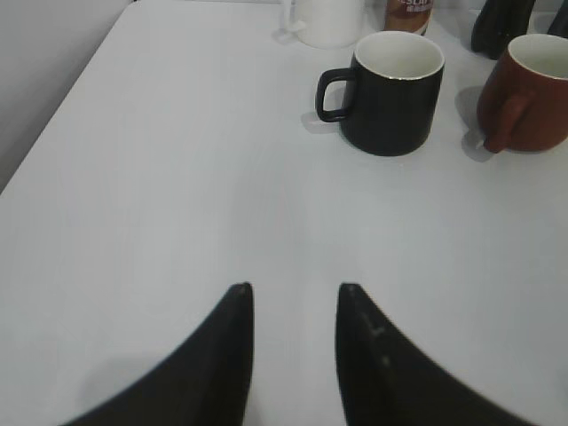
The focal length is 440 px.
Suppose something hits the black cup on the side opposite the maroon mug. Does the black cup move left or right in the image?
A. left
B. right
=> B
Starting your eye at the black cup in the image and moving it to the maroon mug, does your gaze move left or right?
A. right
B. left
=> A
